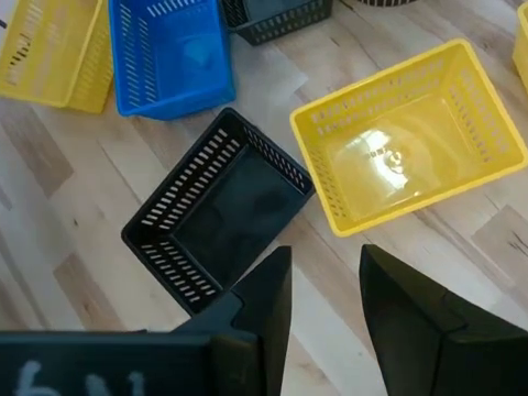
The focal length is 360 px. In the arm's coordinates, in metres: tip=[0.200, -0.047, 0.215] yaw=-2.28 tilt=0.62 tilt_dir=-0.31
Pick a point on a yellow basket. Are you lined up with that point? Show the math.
Yellow basket: pixel (410, 138)
Going straight down, the gripper lands at: (371, 270)
Gap right in the picture ≈ 0.040 m
Gap up in the picture ≈ 0.121 m
Picture right, in the arm's axes = (cos(yaw), sin(yaw)) = (cos(-2.28), sin(-2.28)) = (-0.651, -0.759)
Picture up, in the arm's axes = (-sin(yaw), cos(yaw)) = (0.759, -0.651)
Move = gap right × picture right + gap up × picture up = 0.040 × (-0.651, -0.759) + 0.121 × (0.759, -0.651) = (0.066, -0.109) m
Goal = tip + move = (0.200, -0.047) + (0.066, -0.109) = (0.266, -0.156) m
Length of the move = √(0.066² + (-0.109)²) = 0.127 m
Lined up (within 0.02 m)? 0.127 ≥ 0.02, so no
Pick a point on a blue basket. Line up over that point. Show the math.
Blue basket: pixel (168, 32)
Going straight down, the gripper lands at: (371, 270)
Gap right in the picture ≈ -0.220 m
Gap up in the picture ≈ 0.270 m
Picture right, in the arm's axes = (cos(yaw), sin(yaw)) = (cos(-2.28), sin(-2.28)) = (-0.651, -0.759)
Picture up, in the arm's axes = (-sin(yaw), cos(yaw)) = (0.759, -0.651)
Move = gap right × picture right + gap up × picture up = -0.220 × (-0.651, -0.759) + 0.270 × (0.759, -0.651) = (0.348, -0.009) m
Goal = tip + move = (0.200, -0.047) + (0.348, -0.009) = (0.548, -0.056) m
Length of the move = √(0.348² + (-0.009)²) = 0.348 m
Already lined up (within 0.02 m)? 0.348 ≥ 0.02, so no
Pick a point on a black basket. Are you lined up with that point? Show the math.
Black basket: pixel (261, 20)
Going straight down, the gripper lands at: (371, 270)
Gap right in the picture ≈ -0.091 m
Gap up in the picture ≈ 0.232 m
Picture right, in the arm's axes = (cos(yaw), sin(yaw)) = (cos(-2.28), sin(-2.28)) = (-0.651, -0.759)
Picture up, in the arm's axes = (-sin(yaw), cos(yaw)) = (0.759, -0.651)
Move = gap right × picture right + gap up × picture up = -0.091 × (-0.651, -0.759) + 0.232 × (0.759, -0.651) = (0.235, -0.082) m
Goal = tip + move = (0.200, -0.047) + (0.235, -0.082) = (0.435, -0.129) m
Length of the move = √(0.235² + (-0.082)²) = 0.249 m
Lined up (within 0.02 m)? 0.249 ≥ 0.02, so no
